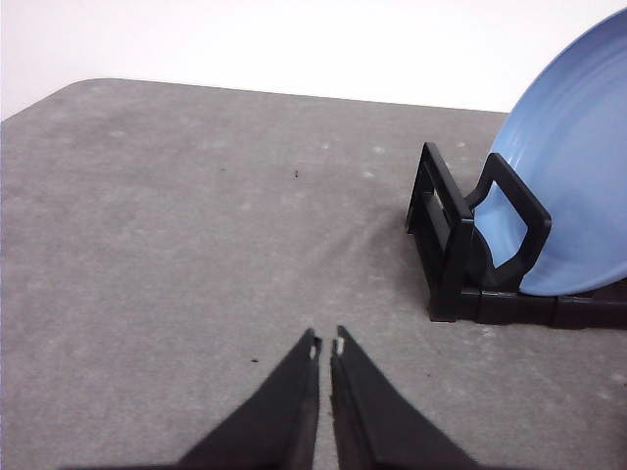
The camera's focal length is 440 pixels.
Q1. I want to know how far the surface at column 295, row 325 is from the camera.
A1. 28.4 cm

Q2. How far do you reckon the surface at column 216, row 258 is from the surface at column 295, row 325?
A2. 9.2 cm

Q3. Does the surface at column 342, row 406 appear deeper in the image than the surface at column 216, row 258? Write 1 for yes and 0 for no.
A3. 0

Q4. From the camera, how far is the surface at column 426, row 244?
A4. 34.5 cm

